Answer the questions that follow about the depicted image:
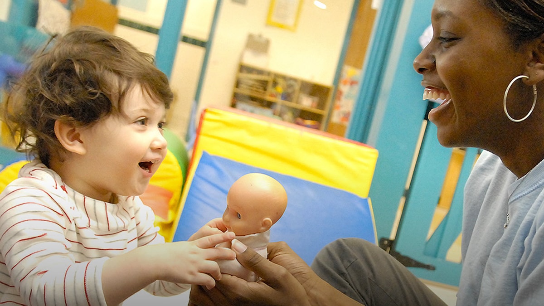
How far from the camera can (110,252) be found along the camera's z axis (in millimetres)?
592

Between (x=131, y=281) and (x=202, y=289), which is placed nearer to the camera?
(x=131, y=281)

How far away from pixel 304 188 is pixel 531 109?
24.2 inches

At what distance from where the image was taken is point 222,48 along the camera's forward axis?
1.69 m

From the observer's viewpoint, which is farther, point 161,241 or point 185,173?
point 185,173

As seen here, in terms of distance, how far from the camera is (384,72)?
5.65ft

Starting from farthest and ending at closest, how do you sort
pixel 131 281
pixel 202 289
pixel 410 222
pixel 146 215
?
pixel 410 222 > pixel 146 215 > pixel 202 289 > pixel 131 281

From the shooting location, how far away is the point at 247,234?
57 cm

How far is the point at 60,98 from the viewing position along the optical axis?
55 centimetres

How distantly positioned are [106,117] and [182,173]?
26.7 inches

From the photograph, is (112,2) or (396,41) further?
(396,41)

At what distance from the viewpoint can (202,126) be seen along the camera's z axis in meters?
1.28

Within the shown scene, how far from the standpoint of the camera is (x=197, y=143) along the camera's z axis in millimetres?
1279

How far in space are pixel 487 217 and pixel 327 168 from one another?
64cm

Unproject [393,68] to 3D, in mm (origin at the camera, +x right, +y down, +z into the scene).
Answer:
(441, -306, 1604)

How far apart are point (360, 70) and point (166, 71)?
0.76m

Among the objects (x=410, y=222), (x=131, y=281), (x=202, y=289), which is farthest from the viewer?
(x=410, y=222)

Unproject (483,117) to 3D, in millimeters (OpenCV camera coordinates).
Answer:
(312, -52, 651)

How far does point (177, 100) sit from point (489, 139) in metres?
1.09

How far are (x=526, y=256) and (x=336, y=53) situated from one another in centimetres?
126

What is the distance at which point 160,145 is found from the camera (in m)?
0.58

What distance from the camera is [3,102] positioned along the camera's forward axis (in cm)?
72

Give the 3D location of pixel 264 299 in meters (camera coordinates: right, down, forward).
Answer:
(-0.01, 0.19, 0.58)
